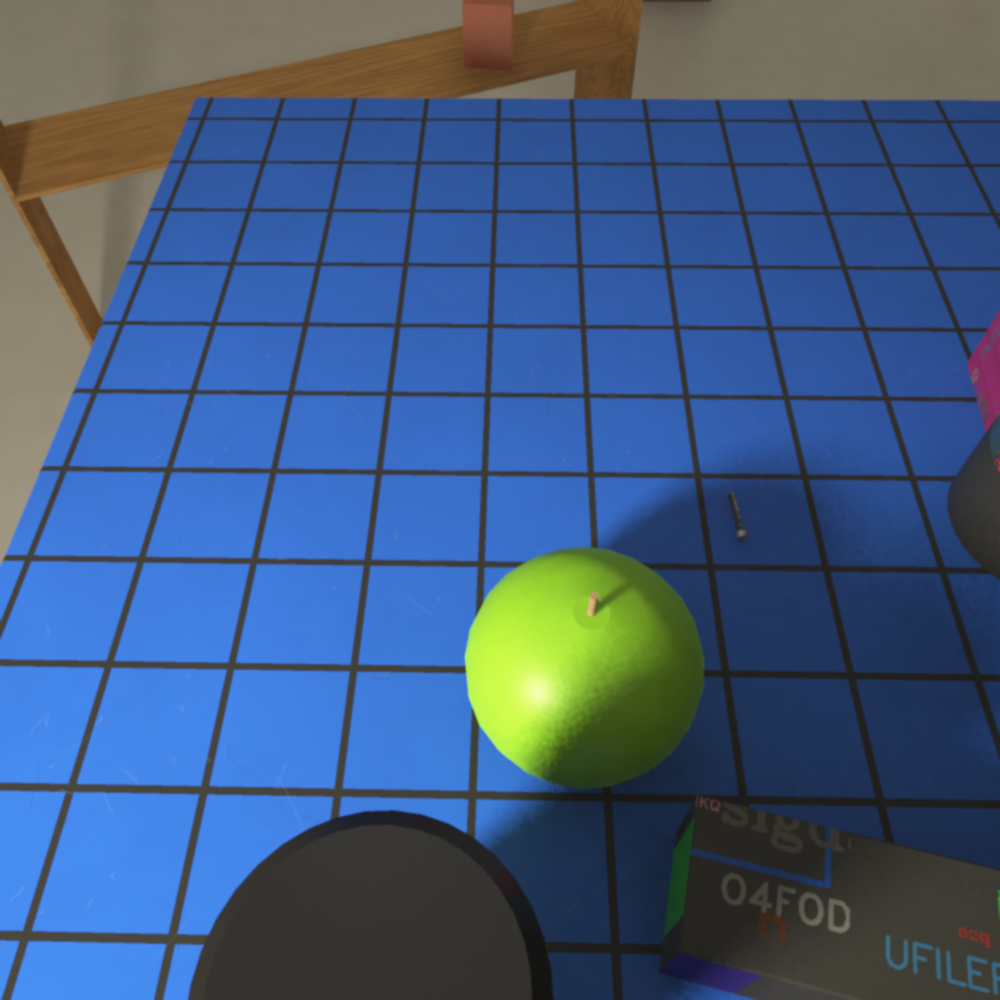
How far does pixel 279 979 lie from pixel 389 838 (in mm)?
30

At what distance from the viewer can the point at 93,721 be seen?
309 millimetres

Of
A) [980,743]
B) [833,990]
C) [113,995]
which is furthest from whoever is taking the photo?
[980,743]

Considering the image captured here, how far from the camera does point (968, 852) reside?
0.922ft

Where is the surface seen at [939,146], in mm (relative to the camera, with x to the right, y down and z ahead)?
(261, -210, 513)

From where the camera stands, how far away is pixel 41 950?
26.6 cm

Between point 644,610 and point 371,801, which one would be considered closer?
point 644,610

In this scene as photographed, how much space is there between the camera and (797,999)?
0.240 metres

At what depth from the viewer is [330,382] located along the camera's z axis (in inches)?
15.95

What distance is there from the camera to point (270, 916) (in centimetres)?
16.0

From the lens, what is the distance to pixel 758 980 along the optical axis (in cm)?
23.3

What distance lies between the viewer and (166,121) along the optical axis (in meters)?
1.086

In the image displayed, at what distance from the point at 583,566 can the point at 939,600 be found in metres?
0.161

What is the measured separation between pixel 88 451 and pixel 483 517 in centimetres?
17.9

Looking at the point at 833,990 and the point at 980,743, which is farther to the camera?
the point at 980,743

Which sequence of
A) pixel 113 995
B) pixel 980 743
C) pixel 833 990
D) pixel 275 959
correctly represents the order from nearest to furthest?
1. pixel 275 959
2. pixel 833 990
3. pixel 113 995
4. pixel 980 743

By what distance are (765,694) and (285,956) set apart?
208 millimetres

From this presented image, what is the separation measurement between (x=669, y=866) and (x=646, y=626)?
0.283 feet

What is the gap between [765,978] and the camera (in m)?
0.228

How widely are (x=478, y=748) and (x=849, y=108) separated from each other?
1.523ft

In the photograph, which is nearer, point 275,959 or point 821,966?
point 275,959

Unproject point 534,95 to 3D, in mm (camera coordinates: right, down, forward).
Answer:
(69, -804, 1717)

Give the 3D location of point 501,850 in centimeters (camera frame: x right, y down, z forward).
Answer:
(0.0, 11.5, 28.3)
